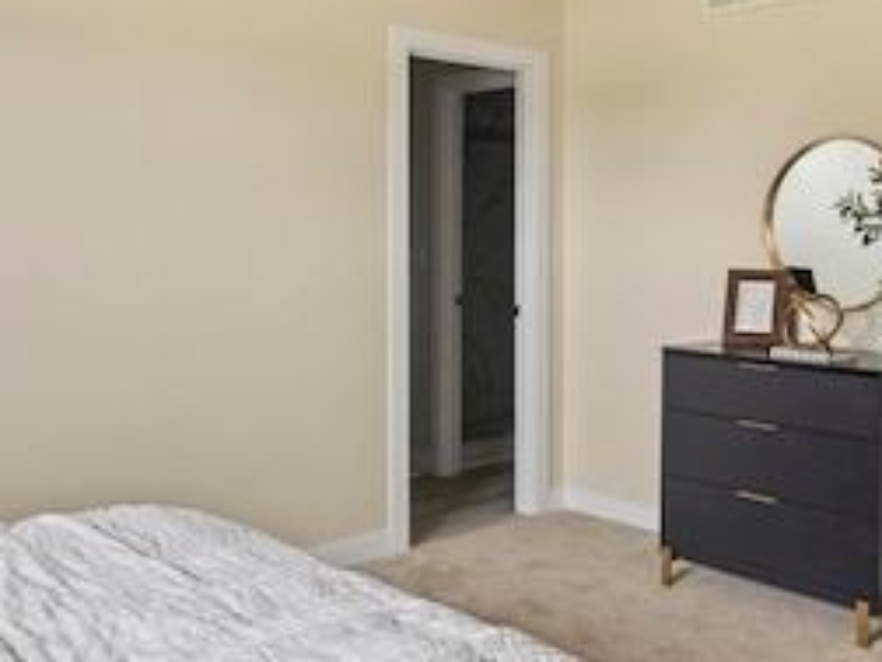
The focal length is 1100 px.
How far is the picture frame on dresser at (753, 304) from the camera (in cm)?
398.6
